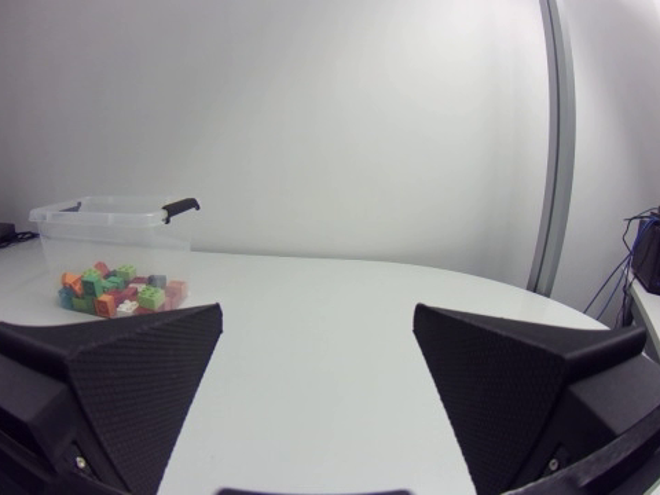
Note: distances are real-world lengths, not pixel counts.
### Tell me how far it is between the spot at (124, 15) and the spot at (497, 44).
1.122 m

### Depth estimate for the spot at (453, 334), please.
0.076 m

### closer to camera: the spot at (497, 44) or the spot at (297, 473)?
the spot at (297, 473)

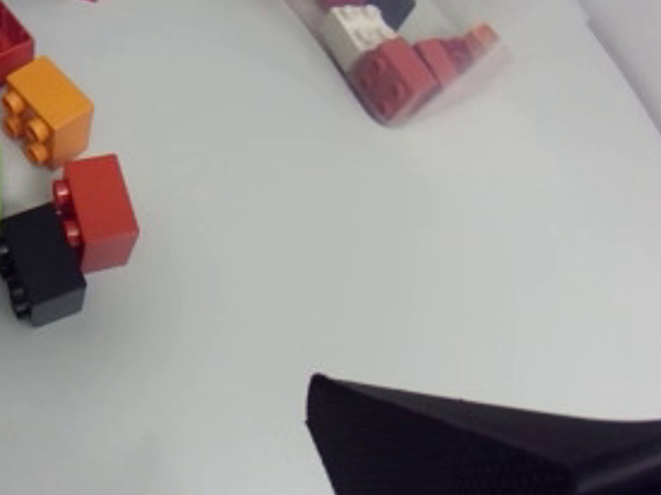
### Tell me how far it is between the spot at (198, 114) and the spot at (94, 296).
0.098 m

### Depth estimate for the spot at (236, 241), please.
0.223 m

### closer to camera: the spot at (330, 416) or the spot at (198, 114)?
the spot at (330, 416)

